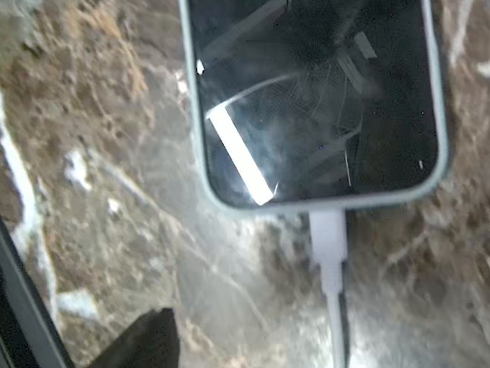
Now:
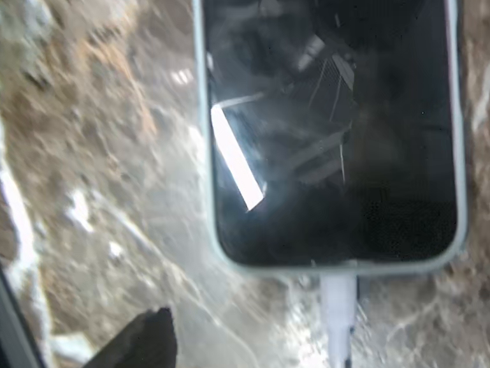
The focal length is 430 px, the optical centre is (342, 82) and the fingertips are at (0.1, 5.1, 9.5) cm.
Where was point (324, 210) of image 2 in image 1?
[309, 148]
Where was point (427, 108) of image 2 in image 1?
[405, 46]
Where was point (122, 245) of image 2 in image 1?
[119, 200]
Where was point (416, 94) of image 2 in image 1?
[393, 32]
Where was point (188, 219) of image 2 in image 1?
[182, 170]
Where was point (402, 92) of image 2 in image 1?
[379, 31]
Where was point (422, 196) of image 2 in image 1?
[405, 132]
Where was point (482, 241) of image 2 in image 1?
[466, 171]
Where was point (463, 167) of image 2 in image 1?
[440, 95]
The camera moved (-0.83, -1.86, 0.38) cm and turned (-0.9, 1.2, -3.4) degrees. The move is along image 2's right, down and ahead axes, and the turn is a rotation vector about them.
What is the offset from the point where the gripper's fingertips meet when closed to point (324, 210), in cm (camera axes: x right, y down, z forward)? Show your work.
Same point in image 1: (309, 148)
Lens distortion: small
With the camera's turn undone = (309, 148) rotated by (0.9, -1.2, 3.4) degrees = (296, 139)
Parallax in y = 139 - 210 = -71 px
Pixels from centre = 139 - 82 = 57 px
Depth = (focal length * move down - pixels from centre * move ahead) / parallax = (430 * (-1.86) - 57 * 0.38) / (-71) = (-799.8 - 21.66) / (-71) = -821.46 / (-71) = 11.6 cm
Right of the camera ~ -0.5 cm
Down from the camera ~ 3.2 cm
Offset = (right, down, depth) - fingertips = (-0.5, 3.2, 11.6) - (0.1, 5.1, 9.5) = (-0.6, -1.9, 2.1) cm
Is that point where the fingertips would close? no
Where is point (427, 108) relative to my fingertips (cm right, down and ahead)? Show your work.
Same point in image 1: (405, 46)
Lens distortion: small
With the camera's turn undone = (405, 46) rotated by (0.9, -1.2, 3.4) degrees = (398, 43)
Parallax in y = 43 - 108 = -65 px
Pixels from centre = 43 - 82 = -39 px
Depth = (focal length * move down - pixels from centre * move ahead) / parallax = (430 * (-1.86) - (-39) * 0.38) / (-65) = (-799.8 - (-14.82)) / (-65) = -784.98 / (-65) = 12.1 cm
Right of the camera = (x - centre x) * depth / focal length = (427 - 342) * 12.1 / 430 = 2.4 cm
Down from the camera = (y - centre y) * depth / focal length = (108 - 82) * 12.1 / 430 = 0.7 cm
Offset = (right, down, depth) - fingertips = (2.4, 0.7, 12.1) - (0.1, 5.1, 9.5) = (2.3, -4.4, 2.6) cm
Is that point where the fingertips would close? no
